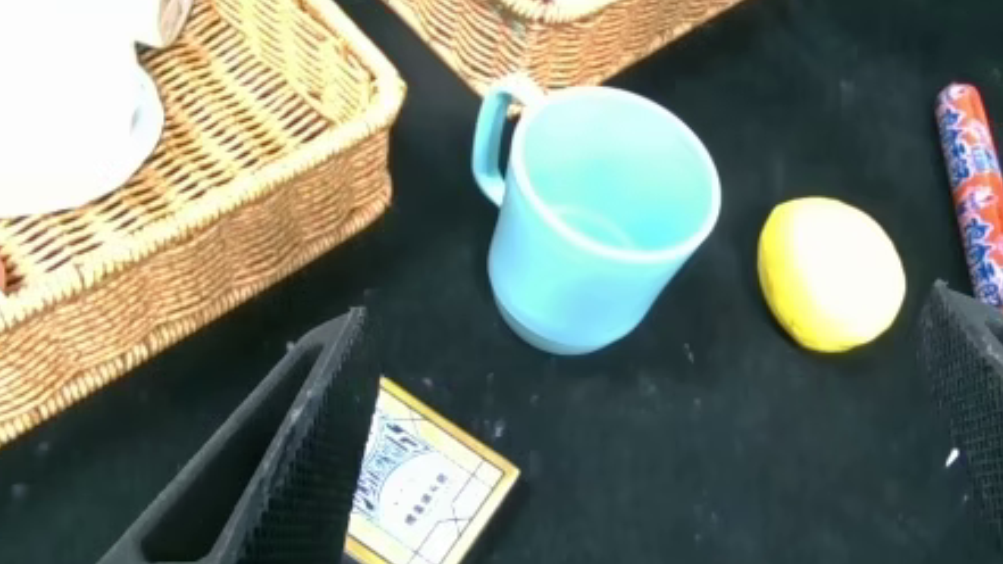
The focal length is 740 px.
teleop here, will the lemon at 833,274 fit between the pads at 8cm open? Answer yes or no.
Yes
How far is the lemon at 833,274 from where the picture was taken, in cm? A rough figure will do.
34cm
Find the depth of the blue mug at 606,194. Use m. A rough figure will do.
0.32m
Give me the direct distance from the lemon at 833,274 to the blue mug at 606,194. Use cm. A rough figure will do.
11cm
